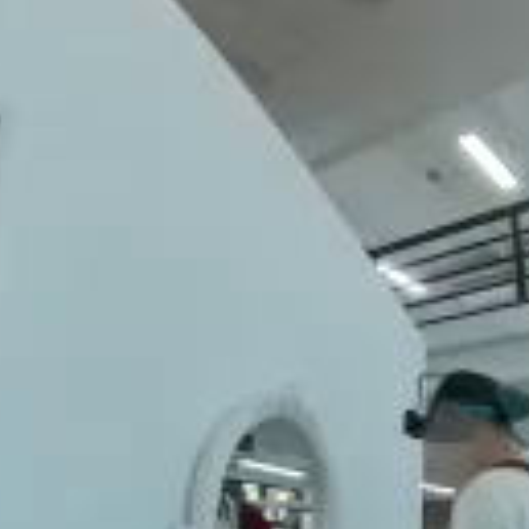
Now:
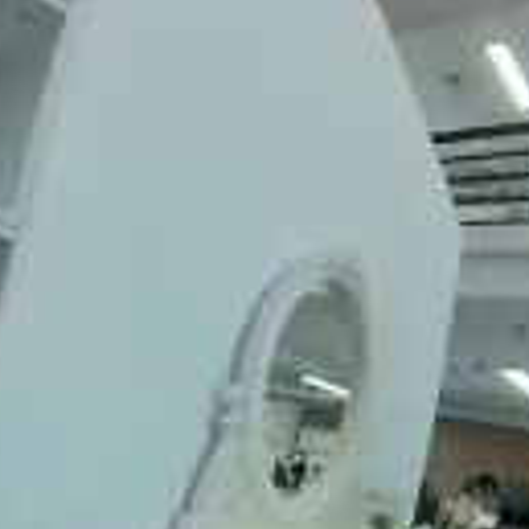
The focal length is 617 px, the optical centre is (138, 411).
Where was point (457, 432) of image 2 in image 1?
hidden
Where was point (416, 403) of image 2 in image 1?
[389, 514]
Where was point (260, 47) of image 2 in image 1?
[175, 223]
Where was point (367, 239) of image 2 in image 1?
[304, 373]
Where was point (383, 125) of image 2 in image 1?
[311, 265]
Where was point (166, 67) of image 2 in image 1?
[84, 263]
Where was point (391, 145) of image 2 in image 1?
[322, 281]
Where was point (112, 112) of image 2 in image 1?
[38, 312]
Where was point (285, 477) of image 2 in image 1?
out of view
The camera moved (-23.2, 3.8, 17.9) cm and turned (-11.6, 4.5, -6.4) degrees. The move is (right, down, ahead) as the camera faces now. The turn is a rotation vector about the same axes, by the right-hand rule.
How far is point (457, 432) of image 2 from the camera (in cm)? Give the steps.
Same point in image 1: hidden, so can't triangulate
Estimated depth ≈ 542.1 cm
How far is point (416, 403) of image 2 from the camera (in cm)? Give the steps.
Same point in image 1: (389, 514)
Lens distortion: too large to triangulate
Estimated depth ≈ 204.4 cm
